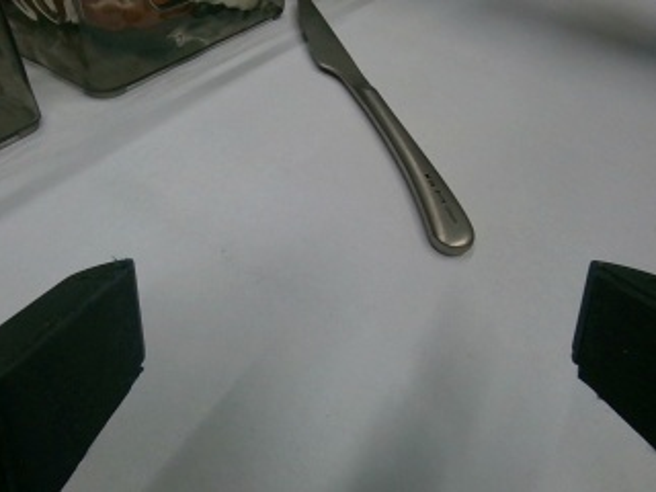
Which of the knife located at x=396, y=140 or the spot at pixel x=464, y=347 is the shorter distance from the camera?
the spot at pixel x=464, y=347

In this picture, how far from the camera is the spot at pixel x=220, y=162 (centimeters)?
18.8cm

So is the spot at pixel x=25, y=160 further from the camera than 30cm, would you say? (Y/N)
N

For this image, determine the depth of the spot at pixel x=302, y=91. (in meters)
0.234m

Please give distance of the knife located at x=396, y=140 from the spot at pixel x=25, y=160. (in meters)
0.157m

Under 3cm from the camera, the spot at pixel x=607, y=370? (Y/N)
N

